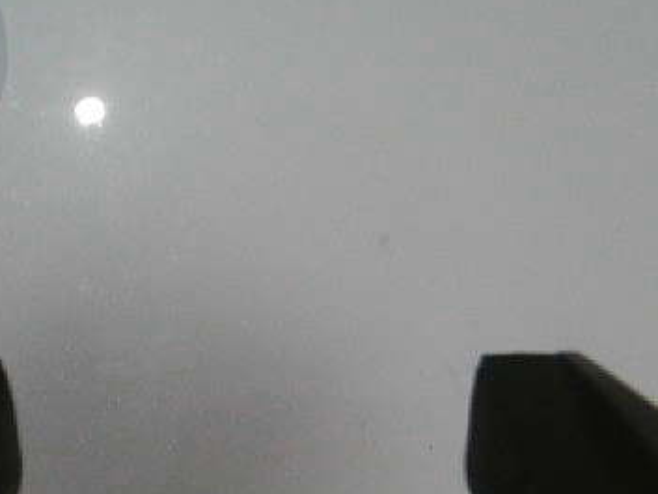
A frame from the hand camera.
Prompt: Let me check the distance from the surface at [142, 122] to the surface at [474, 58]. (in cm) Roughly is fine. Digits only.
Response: 15

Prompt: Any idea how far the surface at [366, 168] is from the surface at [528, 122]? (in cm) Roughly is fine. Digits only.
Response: 7

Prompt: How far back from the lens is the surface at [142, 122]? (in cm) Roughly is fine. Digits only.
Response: 39

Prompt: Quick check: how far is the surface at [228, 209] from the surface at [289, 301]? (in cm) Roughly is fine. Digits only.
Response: 5

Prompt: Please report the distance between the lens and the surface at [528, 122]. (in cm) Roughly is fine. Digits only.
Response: 41

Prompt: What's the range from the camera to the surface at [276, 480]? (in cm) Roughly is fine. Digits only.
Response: 34

